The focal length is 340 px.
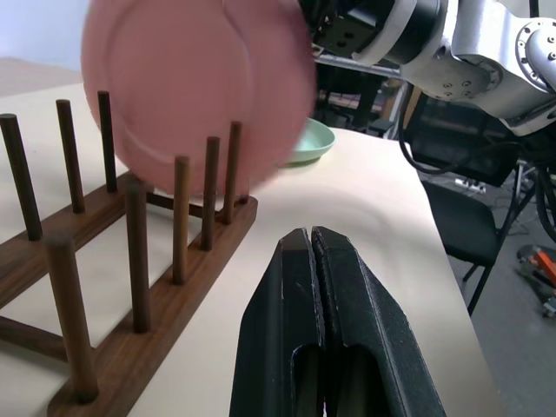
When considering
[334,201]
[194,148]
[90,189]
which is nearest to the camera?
[194,148]

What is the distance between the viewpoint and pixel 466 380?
199 millimetres

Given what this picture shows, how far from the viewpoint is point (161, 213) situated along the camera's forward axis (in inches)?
11.67

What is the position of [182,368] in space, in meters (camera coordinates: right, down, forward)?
(-0.049, 0.081, 0.174)

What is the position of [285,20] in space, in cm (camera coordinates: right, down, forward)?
(0.4, -11.2, 20.1)

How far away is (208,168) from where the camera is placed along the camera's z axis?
0.207 meters

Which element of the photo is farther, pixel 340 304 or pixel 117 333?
pixel 117 333

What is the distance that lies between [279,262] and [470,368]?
0.194 m

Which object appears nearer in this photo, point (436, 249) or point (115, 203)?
point (115, 203)

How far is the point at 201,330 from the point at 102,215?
0.125 m

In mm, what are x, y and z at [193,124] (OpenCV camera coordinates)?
(-61, -62, 247)

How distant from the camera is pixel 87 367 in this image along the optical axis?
12.5 centimetres

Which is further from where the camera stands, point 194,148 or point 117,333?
point 194,148

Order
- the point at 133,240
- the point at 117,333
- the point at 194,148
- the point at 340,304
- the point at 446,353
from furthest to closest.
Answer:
the point at 194,148
the point at 446,353
the point at 117,333
the point at 133,240
the point at 340,304

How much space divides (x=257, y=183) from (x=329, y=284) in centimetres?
20.5

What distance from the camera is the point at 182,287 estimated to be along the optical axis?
19.9 centimetres

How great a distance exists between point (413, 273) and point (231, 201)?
0.530ft

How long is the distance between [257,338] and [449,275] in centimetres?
27.6

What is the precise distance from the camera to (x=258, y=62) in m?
0.214

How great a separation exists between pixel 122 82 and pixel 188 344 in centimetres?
18.8

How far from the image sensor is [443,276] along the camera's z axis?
28.9 cm

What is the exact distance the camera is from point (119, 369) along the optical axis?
14.8cm

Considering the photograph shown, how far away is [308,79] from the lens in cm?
21.9
